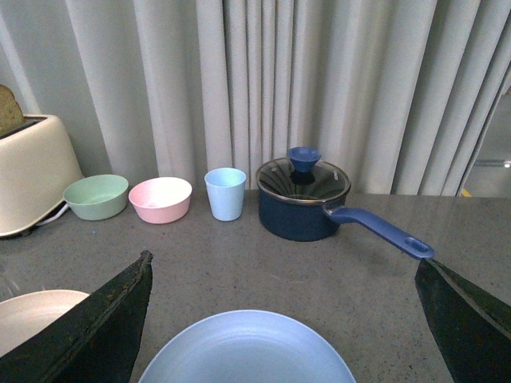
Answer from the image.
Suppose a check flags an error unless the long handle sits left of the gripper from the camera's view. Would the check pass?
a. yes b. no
b

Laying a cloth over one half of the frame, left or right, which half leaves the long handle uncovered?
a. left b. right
a

